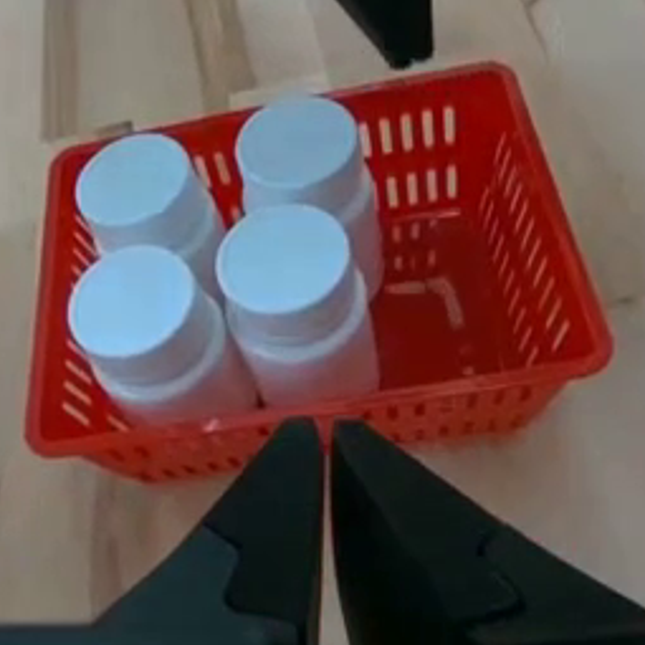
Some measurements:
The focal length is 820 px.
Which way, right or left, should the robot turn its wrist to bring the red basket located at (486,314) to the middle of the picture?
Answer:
Right
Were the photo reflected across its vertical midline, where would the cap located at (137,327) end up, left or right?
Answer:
Right
